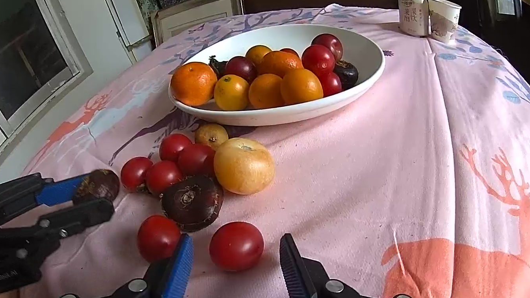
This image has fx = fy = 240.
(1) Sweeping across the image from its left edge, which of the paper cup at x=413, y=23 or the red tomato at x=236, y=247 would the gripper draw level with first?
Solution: the red tomato
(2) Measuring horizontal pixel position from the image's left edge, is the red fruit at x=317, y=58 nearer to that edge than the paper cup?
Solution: yes
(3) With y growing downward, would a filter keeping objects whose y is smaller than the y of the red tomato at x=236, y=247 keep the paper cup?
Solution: yes
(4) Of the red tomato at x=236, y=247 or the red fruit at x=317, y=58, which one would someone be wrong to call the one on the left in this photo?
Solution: the red fruit
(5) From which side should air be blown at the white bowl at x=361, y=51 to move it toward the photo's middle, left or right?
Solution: right
